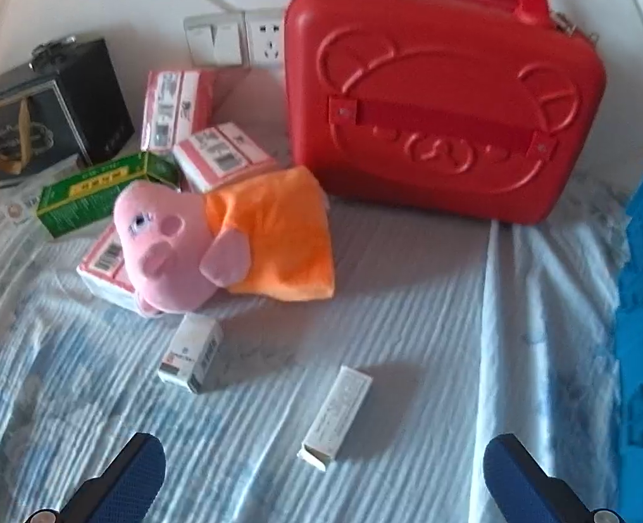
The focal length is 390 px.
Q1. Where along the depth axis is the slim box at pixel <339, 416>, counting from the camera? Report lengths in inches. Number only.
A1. 10.7

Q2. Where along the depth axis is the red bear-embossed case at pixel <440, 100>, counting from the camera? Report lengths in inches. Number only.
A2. 11.9

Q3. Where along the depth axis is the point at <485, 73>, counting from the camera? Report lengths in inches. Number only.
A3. 10.7

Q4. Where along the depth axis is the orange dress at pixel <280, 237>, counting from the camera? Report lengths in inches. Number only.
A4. 11.9

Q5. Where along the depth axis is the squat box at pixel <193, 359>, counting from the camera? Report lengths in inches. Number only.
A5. 11.3

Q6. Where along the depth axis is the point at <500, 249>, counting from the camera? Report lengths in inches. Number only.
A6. 15.0

